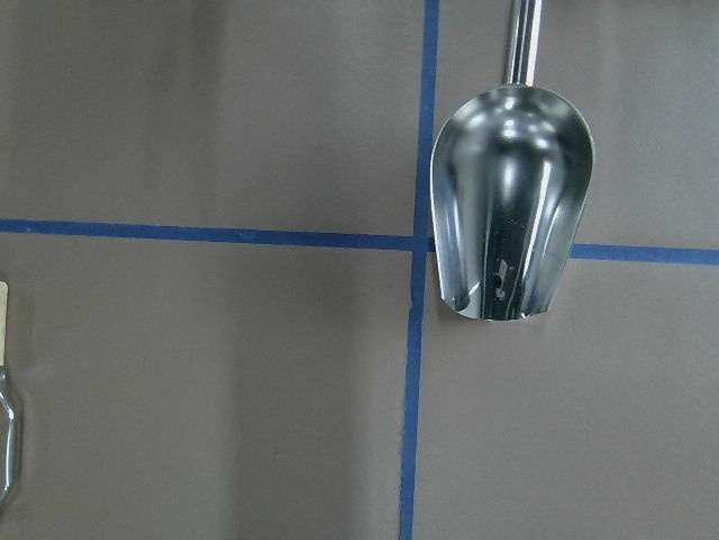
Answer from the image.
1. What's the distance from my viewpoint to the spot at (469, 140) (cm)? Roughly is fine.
Somewhere near 32 cm.
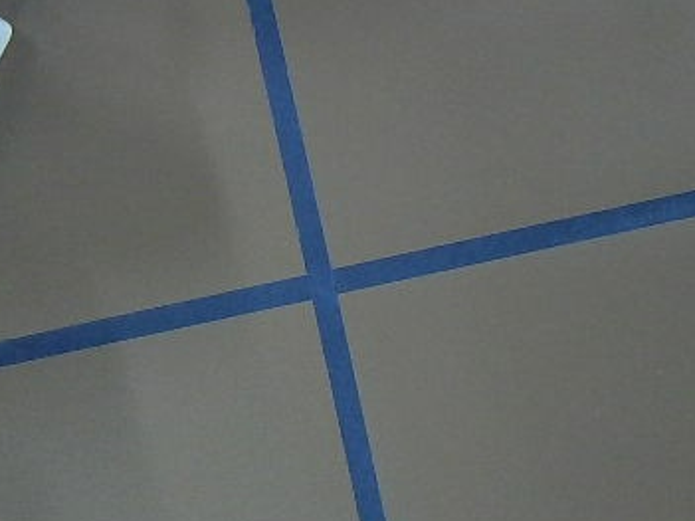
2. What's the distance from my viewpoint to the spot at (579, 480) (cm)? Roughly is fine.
Somewhere near 35 cm.
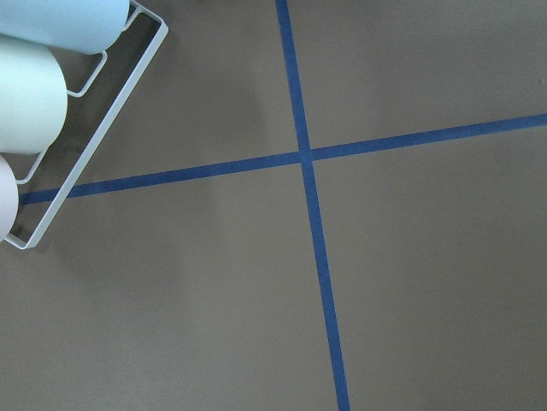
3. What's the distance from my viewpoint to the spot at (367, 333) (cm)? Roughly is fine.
Somewhere near 34 cm.
